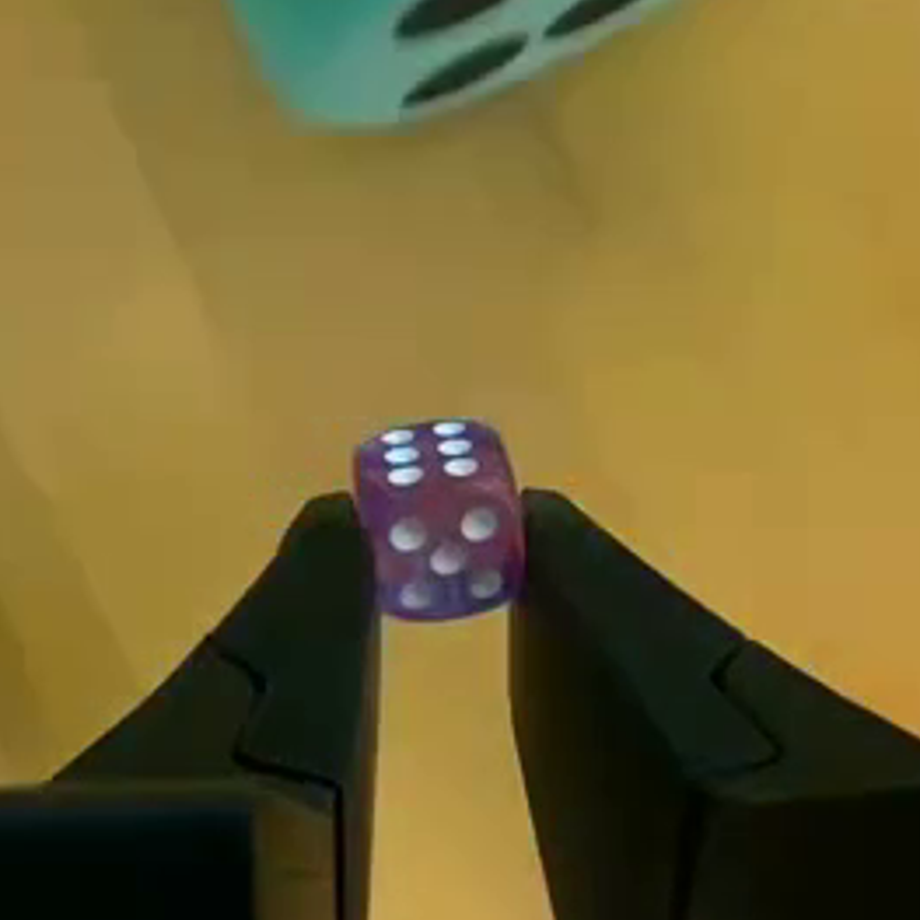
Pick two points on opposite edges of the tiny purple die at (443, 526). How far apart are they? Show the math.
True span ≈ 1.8 cm
Opposite edges: (421, 425), (464, 616)
Span in pixels = √((464 - 421)² + (616 - 425)²) = 196 px
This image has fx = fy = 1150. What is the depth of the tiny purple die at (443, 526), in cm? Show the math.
Distance = focal length × true span / span in pixels = 1150 × 1.8 / 196 = 10.6 cm
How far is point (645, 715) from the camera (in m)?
0.07
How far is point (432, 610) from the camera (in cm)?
10.1
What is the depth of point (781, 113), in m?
0.17
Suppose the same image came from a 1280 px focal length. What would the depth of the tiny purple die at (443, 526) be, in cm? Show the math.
Distance = focal length × true span / span in pixels = 1280 × 1.8 / 196 = 11.8 cm
